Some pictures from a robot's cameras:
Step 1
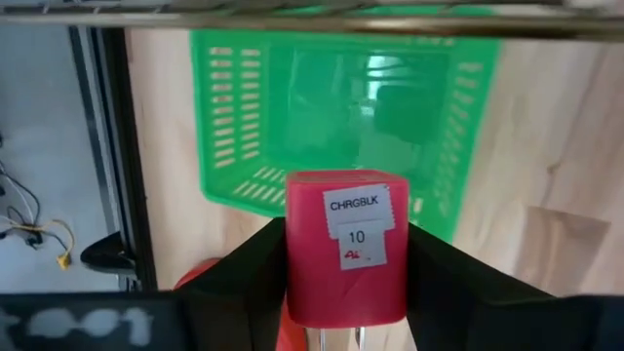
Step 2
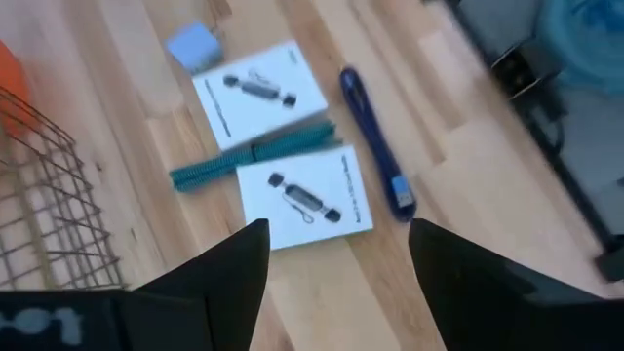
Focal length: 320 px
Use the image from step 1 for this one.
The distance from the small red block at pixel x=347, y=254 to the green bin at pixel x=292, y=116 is 159 millimetres.
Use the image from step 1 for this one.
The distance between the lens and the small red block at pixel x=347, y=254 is 79 millimetres.
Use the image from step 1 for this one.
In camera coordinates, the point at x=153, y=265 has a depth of 337 millimetres.
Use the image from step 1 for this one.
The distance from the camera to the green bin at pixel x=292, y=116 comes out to 223 millimetres.
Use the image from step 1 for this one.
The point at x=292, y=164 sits 234 millimetres from the camera.
